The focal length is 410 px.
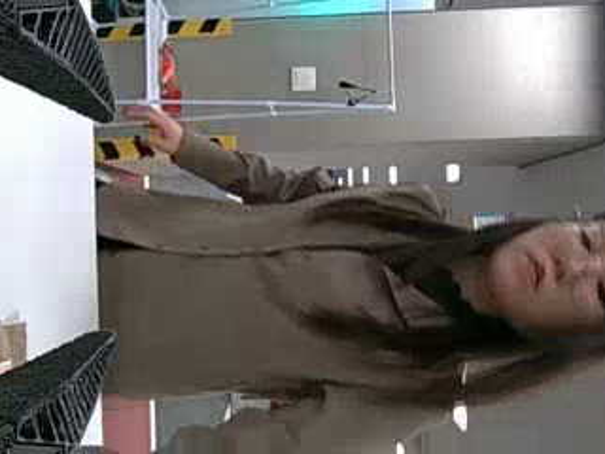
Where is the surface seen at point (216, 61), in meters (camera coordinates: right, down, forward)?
(-0.455, -0.871, 2.120)

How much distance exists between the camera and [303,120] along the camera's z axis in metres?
2.10

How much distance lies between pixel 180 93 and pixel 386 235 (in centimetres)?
183.2

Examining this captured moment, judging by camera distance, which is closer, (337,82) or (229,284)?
(229,284)

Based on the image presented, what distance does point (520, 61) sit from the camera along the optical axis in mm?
2126

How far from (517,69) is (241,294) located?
2.13 metres

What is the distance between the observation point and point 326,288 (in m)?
0.56

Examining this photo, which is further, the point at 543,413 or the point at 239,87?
the point at 543,413

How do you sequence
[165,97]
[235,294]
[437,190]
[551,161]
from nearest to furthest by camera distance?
[235,294] < [165,97] < [551,161] < [437,190]

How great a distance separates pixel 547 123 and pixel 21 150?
2.33 metres

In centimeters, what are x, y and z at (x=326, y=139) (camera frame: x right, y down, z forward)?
(11.7, -45.0, 210.7)

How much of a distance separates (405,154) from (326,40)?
2.558ft

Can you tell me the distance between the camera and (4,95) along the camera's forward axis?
0.40 metres

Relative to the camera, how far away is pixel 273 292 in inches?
22.90

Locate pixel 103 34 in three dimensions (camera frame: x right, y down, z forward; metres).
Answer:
(-1.056, -1.017, 2.086)

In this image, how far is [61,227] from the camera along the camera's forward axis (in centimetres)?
49.1

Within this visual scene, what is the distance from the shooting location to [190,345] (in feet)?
1.94

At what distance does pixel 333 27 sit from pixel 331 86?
0.31 metres

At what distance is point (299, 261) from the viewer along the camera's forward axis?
58.6cm

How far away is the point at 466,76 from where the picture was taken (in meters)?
2.12

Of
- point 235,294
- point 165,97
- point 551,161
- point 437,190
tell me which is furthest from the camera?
point 437,190

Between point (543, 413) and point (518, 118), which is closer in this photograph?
point (518, 118)

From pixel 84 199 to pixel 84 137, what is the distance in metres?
0.09
